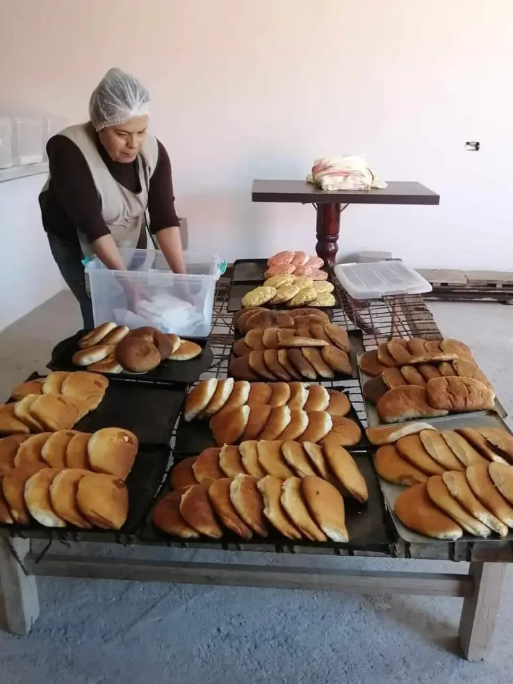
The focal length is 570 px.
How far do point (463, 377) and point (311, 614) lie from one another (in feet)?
2.75

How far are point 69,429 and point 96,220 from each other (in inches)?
36.0

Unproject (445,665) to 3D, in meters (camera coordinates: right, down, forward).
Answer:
(0.51, 0.88, 1.55)

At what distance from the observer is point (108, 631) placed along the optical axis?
5.41 ft

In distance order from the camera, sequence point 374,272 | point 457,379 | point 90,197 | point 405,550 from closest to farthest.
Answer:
point 405,550 < point 457,379 < point 90,197 < point 374,272

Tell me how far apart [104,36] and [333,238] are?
247 cm

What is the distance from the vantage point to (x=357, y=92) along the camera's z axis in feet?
14.0

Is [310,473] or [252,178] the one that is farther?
[252,178]

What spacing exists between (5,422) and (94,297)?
0.74m

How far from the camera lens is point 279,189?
336 centimetres

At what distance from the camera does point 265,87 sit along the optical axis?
4.30 meters

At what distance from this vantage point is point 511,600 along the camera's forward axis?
5.91ft

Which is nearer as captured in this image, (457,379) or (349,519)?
(349,519)

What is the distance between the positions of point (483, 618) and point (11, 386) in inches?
98.1

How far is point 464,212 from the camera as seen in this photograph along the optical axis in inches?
178

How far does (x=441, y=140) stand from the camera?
4342mm

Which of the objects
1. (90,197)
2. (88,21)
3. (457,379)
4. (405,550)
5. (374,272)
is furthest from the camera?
(88,21)

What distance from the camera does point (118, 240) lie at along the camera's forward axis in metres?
2.45

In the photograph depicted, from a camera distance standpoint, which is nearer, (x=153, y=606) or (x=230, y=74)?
(x=153, y=606)

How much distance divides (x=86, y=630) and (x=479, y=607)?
3.58ft

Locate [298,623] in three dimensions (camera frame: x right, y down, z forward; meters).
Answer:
(0.12, 0.83, 1.69)

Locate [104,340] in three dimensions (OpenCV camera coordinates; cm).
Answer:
(-51, 0, 192)

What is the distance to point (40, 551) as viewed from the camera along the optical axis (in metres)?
1.64
